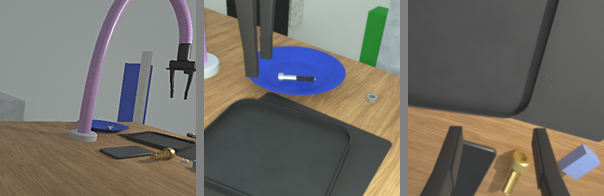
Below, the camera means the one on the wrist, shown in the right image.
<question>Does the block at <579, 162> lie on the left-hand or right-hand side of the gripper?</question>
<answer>Pretty sure it's right.</answer>
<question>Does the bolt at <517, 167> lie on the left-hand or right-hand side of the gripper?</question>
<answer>Pretty sure it's right.</answer>
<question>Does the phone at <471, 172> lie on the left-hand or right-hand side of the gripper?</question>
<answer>Pretty sure it's left.</answer>
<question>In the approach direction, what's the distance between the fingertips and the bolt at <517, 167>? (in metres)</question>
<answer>Approximately 0.132 m.</answer>
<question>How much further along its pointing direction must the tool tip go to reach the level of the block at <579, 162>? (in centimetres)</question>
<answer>That'd be 14.3 cm.</answer>
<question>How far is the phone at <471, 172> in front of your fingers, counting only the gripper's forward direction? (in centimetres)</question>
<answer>15.1 cm more.</answer>
